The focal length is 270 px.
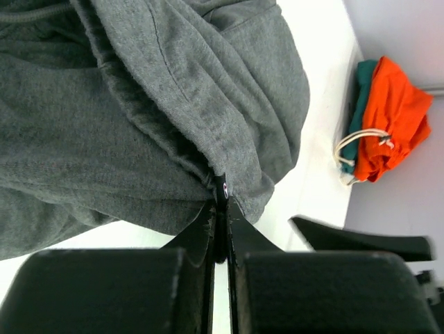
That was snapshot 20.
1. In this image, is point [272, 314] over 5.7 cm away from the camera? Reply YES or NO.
NO
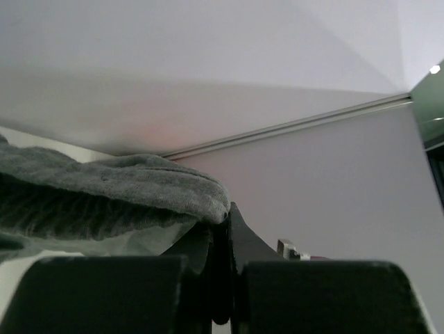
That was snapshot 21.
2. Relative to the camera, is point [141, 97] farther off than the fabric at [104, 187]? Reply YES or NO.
YES
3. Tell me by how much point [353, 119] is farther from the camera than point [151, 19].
53.3 cm
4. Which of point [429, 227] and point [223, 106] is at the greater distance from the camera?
point [429, 227]
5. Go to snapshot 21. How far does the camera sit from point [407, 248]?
77.5 cm
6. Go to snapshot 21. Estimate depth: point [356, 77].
62.7 cm
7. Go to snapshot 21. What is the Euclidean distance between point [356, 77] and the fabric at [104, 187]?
66.6 cm
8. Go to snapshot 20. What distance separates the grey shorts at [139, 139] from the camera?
14.1 cm
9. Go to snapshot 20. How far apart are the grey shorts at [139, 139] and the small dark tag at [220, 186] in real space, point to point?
5.0 cm
